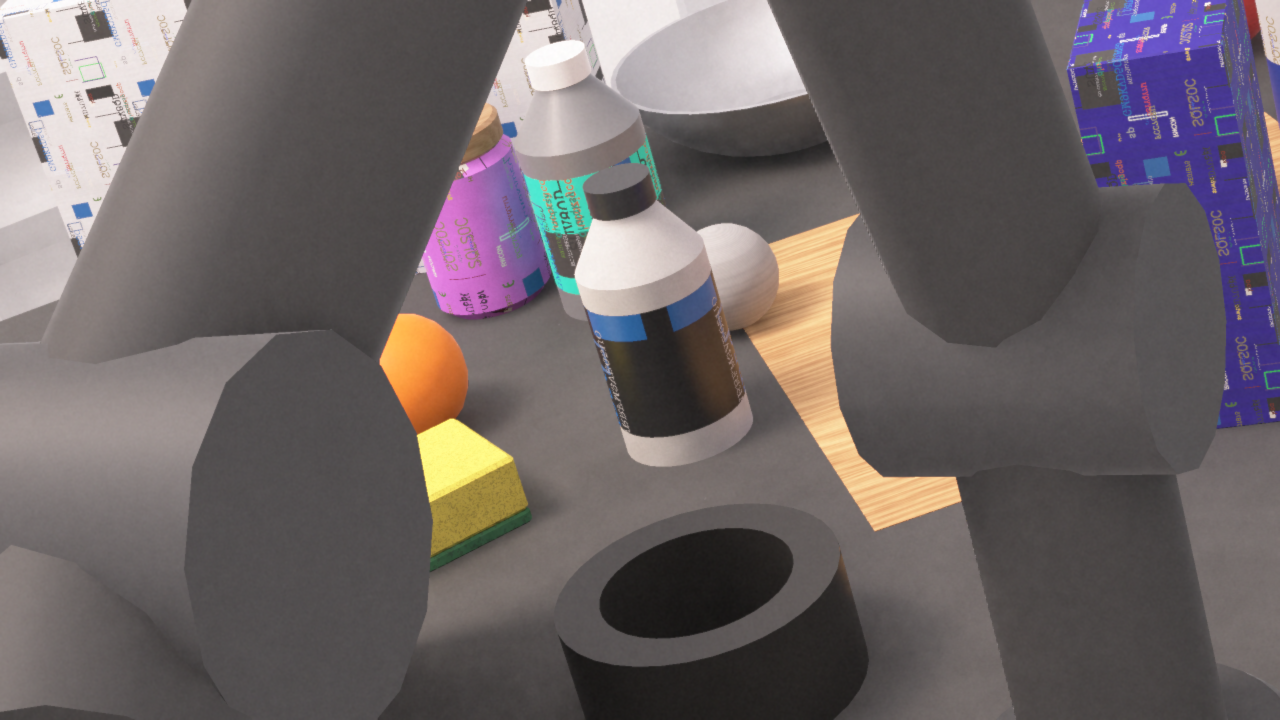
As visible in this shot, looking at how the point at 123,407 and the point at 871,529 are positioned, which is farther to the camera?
the point at 871,529

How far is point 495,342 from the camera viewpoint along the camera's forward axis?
4.841ft

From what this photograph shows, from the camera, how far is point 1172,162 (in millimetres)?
1156

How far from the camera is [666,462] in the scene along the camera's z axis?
1307 millimetres

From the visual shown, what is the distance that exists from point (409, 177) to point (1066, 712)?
0.39 metres

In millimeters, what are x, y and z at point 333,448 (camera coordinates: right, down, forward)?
(-63, 18, 605)

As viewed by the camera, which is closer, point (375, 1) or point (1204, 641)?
point (375, 1)

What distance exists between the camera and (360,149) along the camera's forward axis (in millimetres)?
615

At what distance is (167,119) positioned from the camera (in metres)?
0.62

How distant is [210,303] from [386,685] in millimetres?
89

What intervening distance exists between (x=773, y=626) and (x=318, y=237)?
19.31 inches

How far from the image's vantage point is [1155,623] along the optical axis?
91.2 centimetres

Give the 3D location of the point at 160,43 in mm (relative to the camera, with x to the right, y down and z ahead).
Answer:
(-250, -165, 1539)

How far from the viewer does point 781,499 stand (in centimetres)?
125.4

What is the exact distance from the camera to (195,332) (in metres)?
0.60

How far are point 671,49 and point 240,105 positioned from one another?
1075 mm
